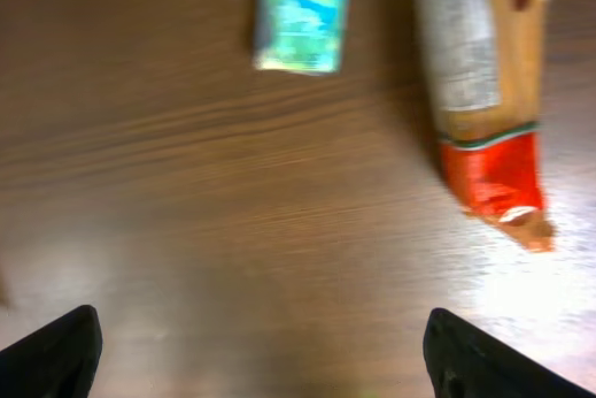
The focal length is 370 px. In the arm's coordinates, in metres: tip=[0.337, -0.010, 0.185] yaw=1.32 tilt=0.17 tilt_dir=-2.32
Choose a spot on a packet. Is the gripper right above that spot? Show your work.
Packet: pixel (482, 20)
Where the gripper would land: (301, 149)
Error right in the picture ~ 0.087 m
Error up in the picture ~ 0.083 m
Picture right, in the arm's axes = (cos(yaw), sin(yaw)) = (cos(1.32), sin(1.32)) = (0.248, 0.969)
Picture up, in the arm's axes = (-sin(yaw), cos(yaw)) = (-0.969, 0.248)
Move = error right * picture right + error up * picture up = 0.087 * (0.248, 0.969) + 0.083 * (-0.969, 0.248) = (-0.059, 0.105) m
Goal = tip + move = (0.337, -0.010) + (-0.059, 0.105) = (0.278, 0.095) m
Length of the move = sqrt((-0.059)**2 + 0.105**2) = 0.120 m
Lined up (within 0.02 m)? 0.120 >= 0.02, so no
